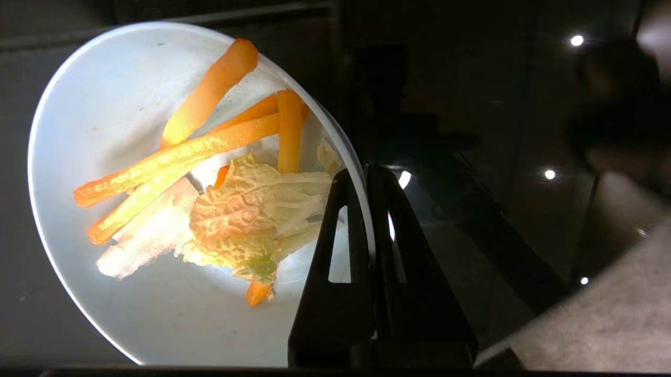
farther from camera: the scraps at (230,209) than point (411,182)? Nope.
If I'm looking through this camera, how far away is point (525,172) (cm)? 17.4
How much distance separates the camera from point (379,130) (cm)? 17.6
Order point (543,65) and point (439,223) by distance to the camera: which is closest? point (543,65)
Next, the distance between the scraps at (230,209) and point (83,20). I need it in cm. 13.9
